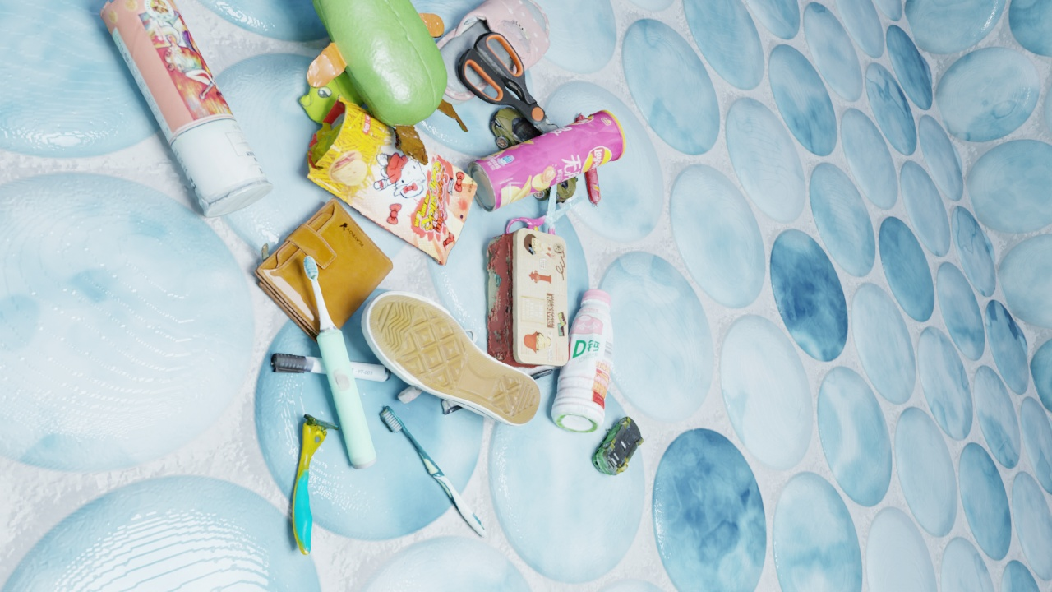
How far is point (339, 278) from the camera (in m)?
0.792
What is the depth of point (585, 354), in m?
0.971
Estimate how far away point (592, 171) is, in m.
1.139
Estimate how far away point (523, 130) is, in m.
1.039
